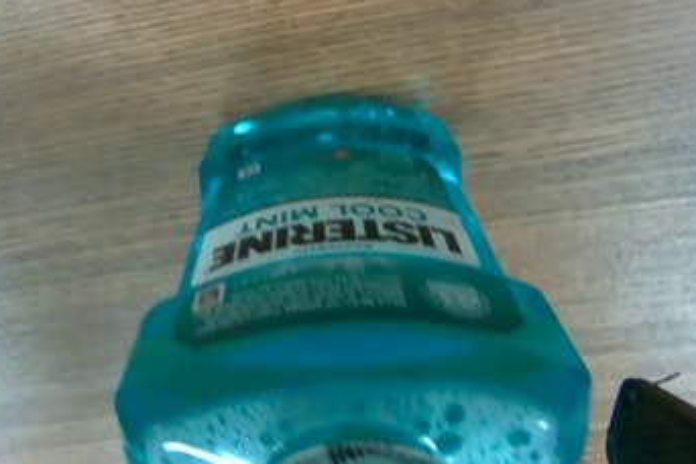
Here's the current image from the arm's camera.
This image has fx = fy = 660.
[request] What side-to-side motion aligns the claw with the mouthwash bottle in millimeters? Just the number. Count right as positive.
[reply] 11
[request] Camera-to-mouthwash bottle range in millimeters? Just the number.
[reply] 111
